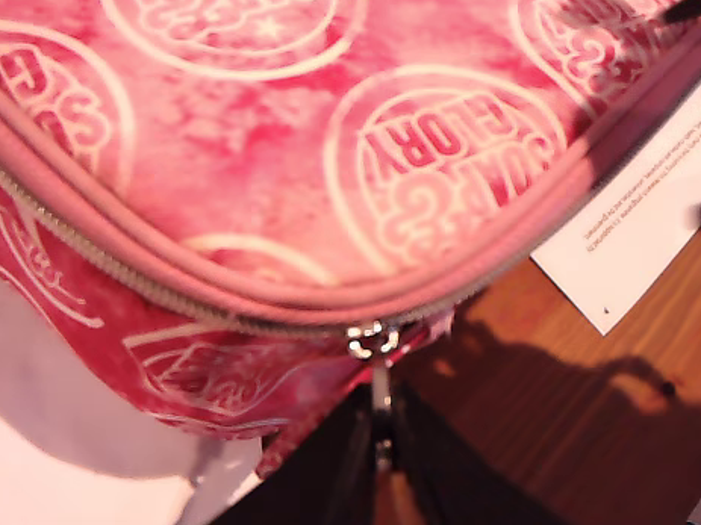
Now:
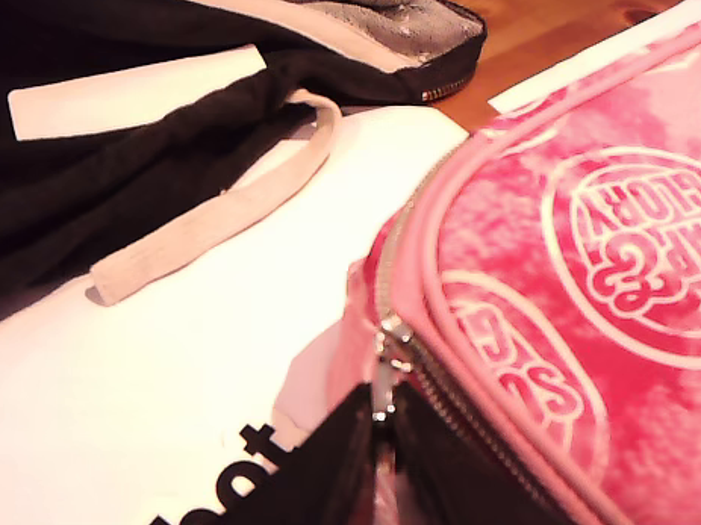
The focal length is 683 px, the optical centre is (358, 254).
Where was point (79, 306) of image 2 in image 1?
out of view
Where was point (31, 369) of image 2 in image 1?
out of view
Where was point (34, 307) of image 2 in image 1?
out of view
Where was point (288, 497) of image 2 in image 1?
on the gripper
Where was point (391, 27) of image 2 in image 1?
out of view
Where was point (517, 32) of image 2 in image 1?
out of view
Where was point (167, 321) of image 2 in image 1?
out of view
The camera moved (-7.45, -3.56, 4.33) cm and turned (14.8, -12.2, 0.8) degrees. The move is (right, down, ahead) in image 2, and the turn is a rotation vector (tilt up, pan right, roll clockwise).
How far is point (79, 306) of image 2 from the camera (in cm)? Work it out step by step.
Match in image 1: out of view, so can't triangulate
Depth ≈ 22.3 cm
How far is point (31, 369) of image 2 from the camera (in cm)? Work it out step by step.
Match in image 1: out of view, so can't triangulate
Depth ≈ 20.8 cm
